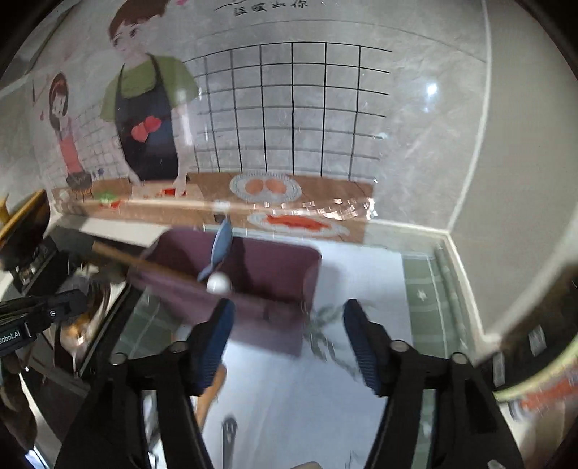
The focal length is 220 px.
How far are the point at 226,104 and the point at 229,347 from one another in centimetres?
32.2

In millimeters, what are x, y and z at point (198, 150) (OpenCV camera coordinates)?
(-145, -152, 316)

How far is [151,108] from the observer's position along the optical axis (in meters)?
0.271

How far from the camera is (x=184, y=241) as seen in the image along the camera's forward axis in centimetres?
25.0

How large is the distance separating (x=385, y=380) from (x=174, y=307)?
0.777 ft

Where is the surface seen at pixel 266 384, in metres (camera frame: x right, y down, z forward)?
(-0.024, 0.152, 0.208)

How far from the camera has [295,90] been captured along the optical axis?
232mm

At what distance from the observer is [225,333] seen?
0.098 m

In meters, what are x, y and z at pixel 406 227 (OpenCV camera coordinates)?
(0.190, -0.028, 0.320)

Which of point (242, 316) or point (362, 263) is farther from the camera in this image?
point (362, 263)

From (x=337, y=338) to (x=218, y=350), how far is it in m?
0.196

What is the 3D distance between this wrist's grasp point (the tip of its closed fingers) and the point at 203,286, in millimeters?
90

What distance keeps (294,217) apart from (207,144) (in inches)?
7.20

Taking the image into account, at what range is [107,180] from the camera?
400mm

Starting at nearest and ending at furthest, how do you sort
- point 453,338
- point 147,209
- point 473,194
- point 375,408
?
point 375,408 < point 453,338 < point 473,194 < point 147,209

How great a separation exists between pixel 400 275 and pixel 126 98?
1.868 ft

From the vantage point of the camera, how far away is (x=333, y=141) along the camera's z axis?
26.8 centimetres

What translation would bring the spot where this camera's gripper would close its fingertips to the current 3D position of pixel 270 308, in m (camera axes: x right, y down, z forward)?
(-0.014, 0.012, 0.034)

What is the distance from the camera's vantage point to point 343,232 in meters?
0.347

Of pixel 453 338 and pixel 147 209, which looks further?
pixel 147 209

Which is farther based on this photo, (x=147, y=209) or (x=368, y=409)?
(x=147, y=209)

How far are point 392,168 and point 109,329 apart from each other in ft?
1.567

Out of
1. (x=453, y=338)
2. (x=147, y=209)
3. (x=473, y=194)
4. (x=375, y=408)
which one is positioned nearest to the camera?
(x=375, y=408)

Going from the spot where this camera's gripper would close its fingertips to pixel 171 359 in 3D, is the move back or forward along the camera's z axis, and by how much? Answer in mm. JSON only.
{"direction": "back", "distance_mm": 64}

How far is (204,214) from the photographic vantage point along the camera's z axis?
0.389m

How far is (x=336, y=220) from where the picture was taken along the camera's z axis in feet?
1.109

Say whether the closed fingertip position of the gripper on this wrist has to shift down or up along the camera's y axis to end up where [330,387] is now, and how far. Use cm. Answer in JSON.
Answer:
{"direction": "down", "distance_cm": 11.8}
